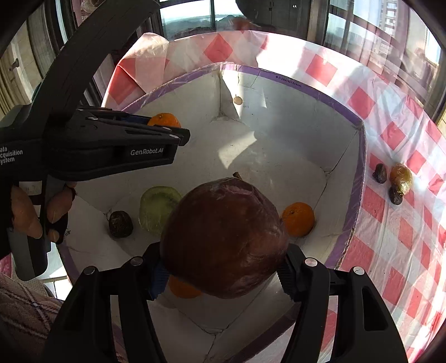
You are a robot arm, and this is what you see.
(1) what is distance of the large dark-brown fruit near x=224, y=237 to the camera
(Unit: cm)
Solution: 6.0 cm
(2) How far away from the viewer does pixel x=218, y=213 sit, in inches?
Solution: 2.6 in
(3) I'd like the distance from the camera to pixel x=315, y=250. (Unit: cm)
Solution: 12.5 cm
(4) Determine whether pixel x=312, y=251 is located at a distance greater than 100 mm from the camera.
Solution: yes
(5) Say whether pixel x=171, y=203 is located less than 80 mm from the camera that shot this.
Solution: no
